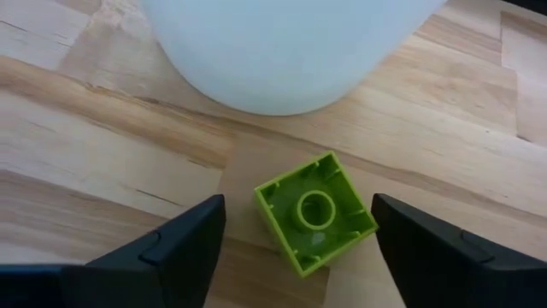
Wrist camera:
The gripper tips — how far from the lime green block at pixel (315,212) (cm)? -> ~0.9 centimeters
